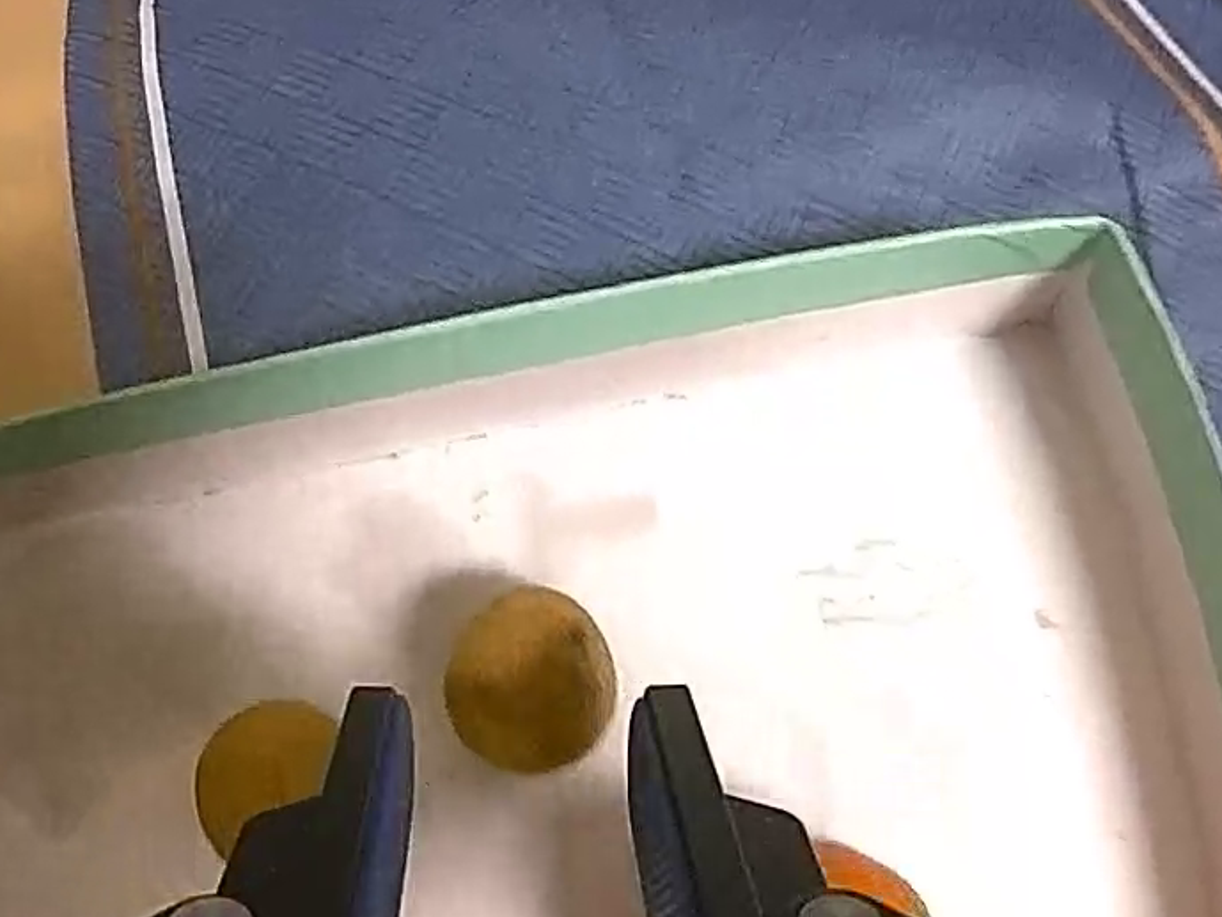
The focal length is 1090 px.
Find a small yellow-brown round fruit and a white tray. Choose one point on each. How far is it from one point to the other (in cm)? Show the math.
Small yellow-brown round fruit: pixel (529, 674), depth ≈ 14.2 cm
White tray: pixel (914, 506), depth ≈ 15.9 cm
Difference in the image plane ≈ 6.3 cm
Depth difference = 15.9 − 14.2 = 1.7 cm
Total distance = √(difference in the image plane² + depth difference²) = √(6.3² + 1.7²) = 6.5 cm
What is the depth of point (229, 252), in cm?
18.9
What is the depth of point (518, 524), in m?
0.17
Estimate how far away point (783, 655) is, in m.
0.15
